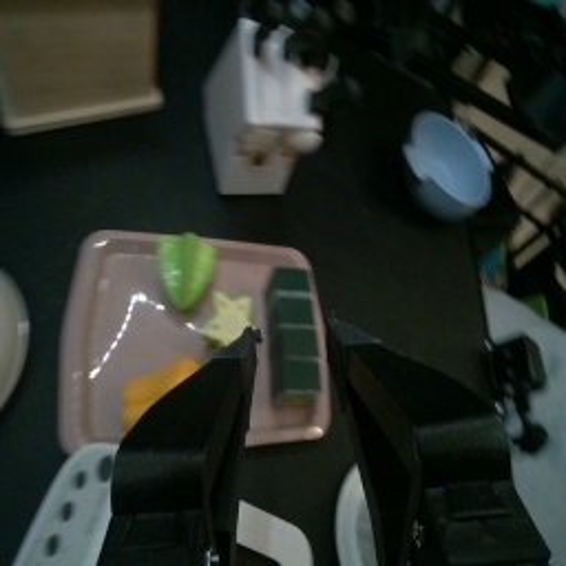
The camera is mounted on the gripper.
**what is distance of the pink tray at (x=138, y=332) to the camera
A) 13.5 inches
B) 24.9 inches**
A) 13.5 inches

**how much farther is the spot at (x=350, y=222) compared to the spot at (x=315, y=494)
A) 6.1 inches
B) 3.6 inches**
A) 6.1 inches

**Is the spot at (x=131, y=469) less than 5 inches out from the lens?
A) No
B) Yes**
B) Yes

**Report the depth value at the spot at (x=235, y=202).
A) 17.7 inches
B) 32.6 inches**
A) 17.7 inches

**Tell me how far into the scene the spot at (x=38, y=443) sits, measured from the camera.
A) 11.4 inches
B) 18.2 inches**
A) 11.4 inches

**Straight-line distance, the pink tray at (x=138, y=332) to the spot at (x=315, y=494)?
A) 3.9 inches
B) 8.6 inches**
B) 8.6 inches

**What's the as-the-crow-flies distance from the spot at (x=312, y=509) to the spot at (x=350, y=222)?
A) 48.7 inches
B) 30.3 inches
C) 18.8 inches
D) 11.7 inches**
D) 11.7 inches

